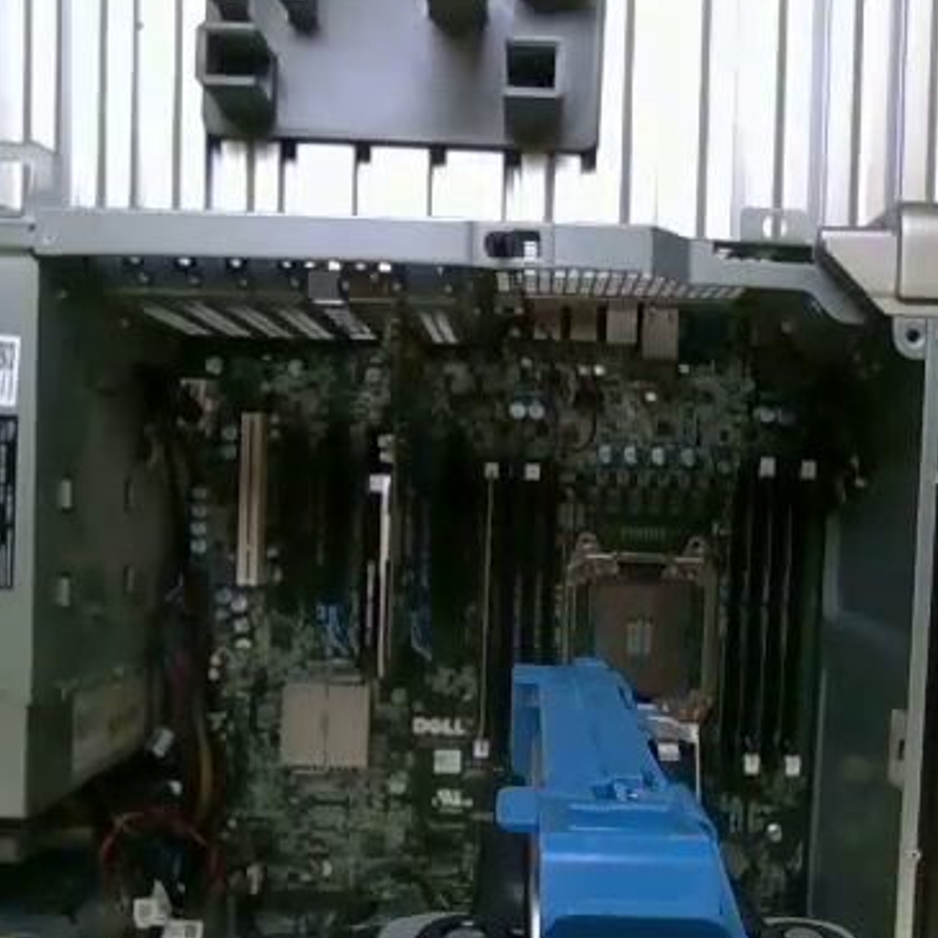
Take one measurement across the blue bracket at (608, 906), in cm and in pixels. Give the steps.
True span ≈ 2.2 cm
Edge pixels: (537, 920), (729, 884)
Span in pixels = √((729 - 537)² + (920 - 884)²) = 195 px
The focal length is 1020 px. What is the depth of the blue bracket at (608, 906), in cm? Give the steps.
Depth = focal length · true span / span in pixels = 1020 · 2.2 / 195 = 11.5 cm
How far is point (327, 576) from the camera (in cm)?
52.0
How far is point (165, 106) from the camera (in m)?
0.525
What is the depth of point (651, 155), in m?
0.528
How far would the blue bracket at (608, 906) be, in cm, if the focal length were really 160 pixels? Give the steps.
Depth = focal length · true span / span in pixels = 160 · 2.2 / 195 = 1.8 cm
